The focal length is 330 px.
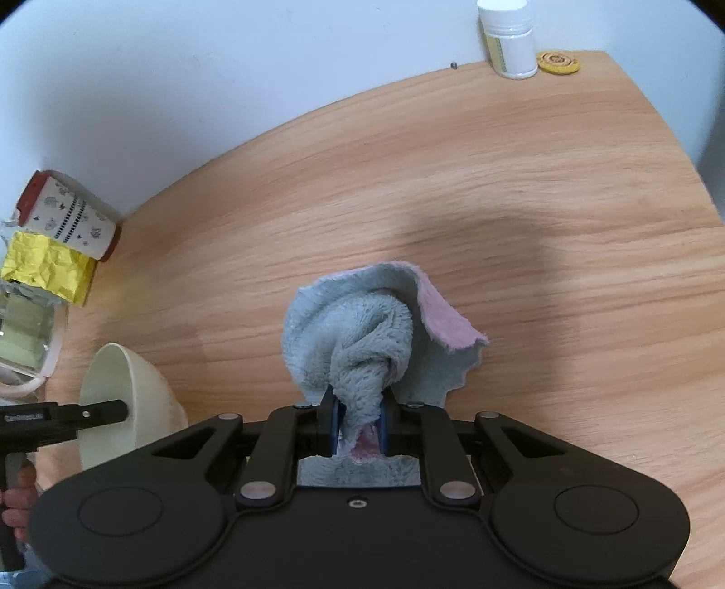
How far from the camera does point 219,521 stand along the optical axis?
0.047 meters

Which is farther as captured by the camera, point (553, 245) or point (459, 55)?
point (459, 55)

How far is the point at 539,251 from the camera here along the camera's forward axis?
0.527 ft

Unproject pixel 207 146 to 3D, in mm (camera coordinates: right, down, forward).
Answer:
(-172, -197, 323)

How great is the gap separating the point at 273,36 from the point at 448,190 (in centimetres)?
20.3

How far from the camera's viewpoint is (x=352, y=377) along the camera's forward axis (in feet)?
0.367

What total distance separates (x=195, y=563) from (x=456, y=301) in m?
0.163

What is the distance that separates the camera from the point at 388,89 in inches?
9.98

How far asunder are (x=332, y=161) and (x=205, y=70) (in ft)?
0.530

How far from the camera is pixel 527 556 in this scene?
0.126 feet

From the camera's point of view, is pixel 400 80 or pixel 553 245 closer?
pixel 553 245

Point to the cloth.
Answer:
(362,335)

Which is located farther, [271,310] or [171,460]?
[271,310]

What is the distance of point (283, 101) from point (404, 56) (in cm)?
12.3

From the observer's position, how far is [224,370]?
229 millimetres

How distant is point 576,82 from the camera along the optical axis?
17.6cm

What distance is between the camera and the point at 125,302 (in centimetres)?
33.6

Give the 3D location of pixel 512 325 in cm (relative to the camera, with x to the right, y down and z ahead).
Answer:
(7.6, 0.2, 15.7)
